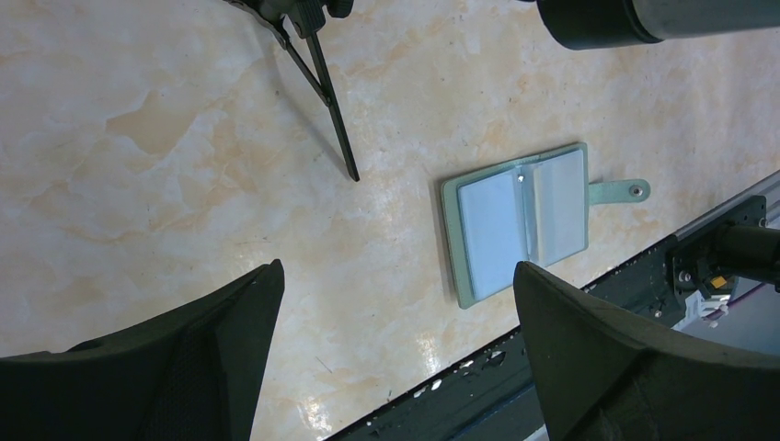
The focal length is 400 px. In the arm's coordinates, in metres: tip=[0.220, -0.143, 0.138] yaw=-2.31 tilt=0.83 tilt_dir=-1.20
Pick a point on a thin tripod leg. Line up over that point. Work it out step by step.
Thin tripod leg: at (313, 40)
Spot straight below the gripper: (312, 225)
Offset right in the picture ≈ -0.013 m
Offset up in the picture ≈ 0.096 m
Picture right, in the arm's axes = (cos(yaw), sin(yaw)) = (cos(-2.31), sin(-2.31)) = (-0.674, -0.739)
Picture up, in the arm's axes = (-sin(yaw), cos(yaw)) = (0.739, -0.674)
Move = offset right × picture right + offset up × picture up = -0.013 × (-0.674, -0.739) + 0.096 × (0.739, -0.674) = (0.080, -0.055) m
Goal = tip + move = (0.220, -0.143) + (0.080, -0.055) = (0.300, -0.198) m
Distance to move = √(0.080² + (-0.055)²) = 0.097 m
Already lined up (within 0.02 m)? 0.097 ≥ 0.02, so no
